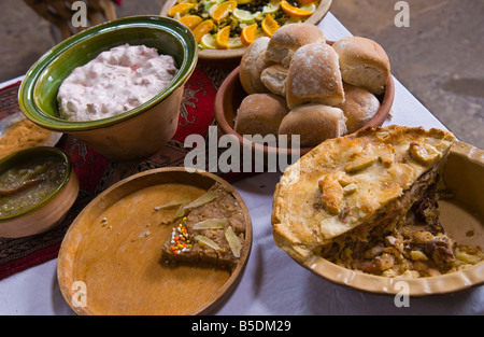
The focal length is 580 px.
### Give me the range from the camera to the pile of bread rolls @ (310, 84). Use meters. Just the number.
0.723

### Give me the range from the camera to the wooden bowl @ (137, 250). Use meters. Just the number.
0.730

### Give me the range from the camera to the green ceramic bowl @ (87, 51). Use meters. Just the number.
0.904

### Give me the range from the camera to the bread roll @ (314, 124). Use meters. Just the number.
0.717

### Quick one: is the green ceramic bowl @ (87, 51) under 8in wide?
No

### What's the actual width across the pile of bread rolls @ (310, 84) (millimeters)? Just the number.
193

